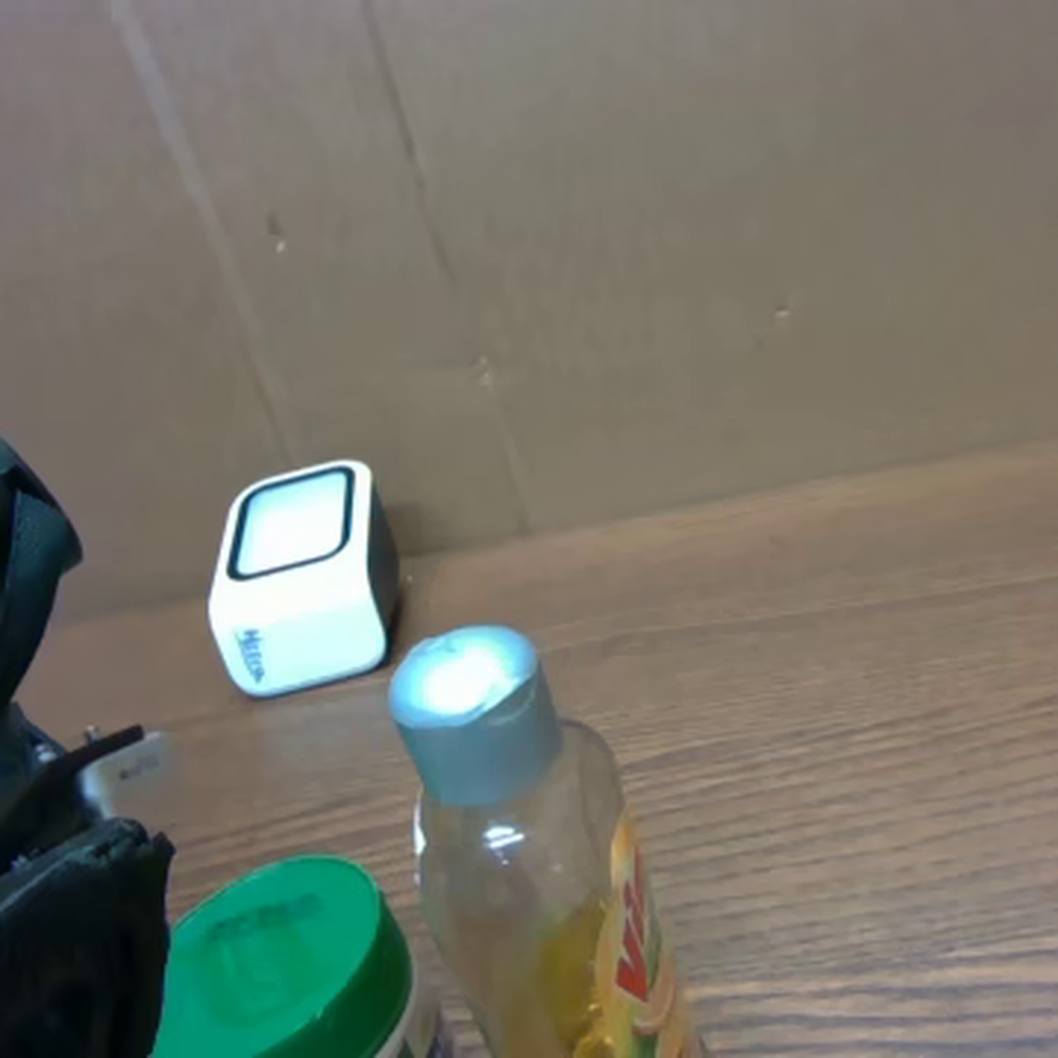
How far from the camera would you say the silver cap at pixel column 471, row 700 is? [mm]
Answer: 183
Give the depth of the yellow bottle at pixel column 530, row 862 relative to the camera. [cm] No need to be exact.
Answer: 19
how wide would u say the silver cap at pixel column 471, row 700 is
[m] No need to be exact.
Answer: 0.03
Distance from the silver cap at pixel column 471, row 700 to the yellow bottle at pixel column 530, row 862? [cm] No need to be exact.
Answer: 4
